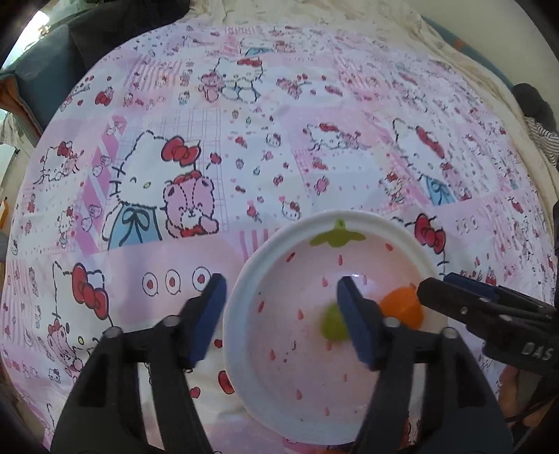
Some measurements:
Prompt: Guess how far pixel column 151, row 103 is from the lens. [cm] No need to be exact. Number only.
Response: 20

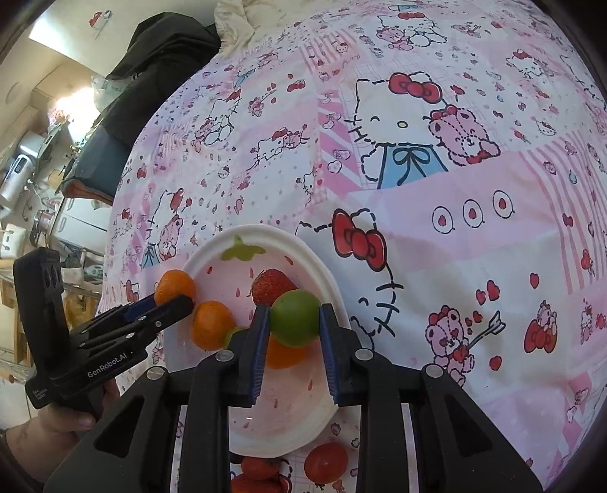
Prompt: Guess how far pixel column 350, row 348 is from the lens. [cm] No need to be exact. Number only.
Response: 8

